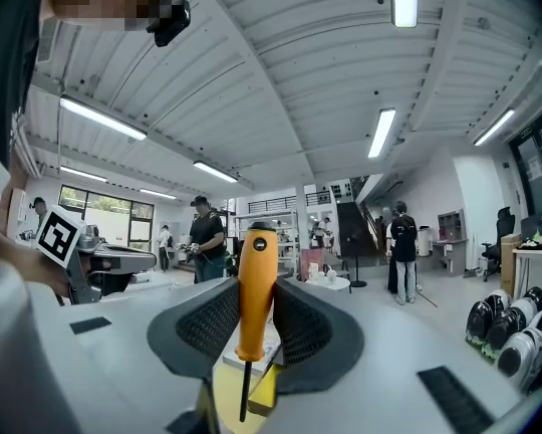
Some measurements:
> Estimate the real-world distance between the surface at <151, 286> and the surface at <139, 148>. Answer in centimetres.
277 cm
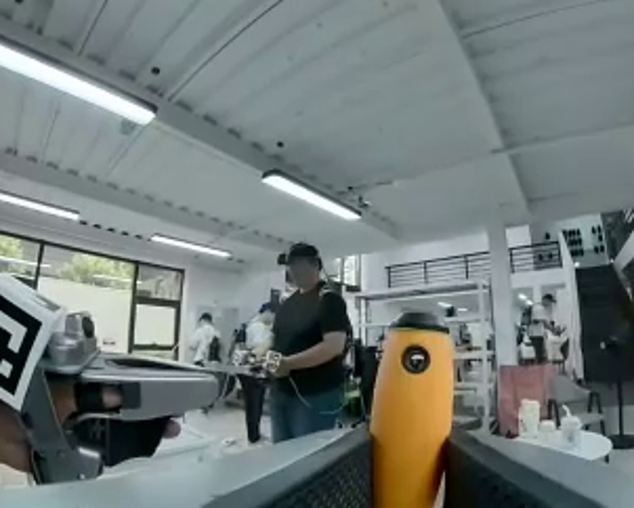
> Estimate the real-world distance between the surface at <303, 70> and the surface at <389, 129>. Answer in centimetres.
87 cm
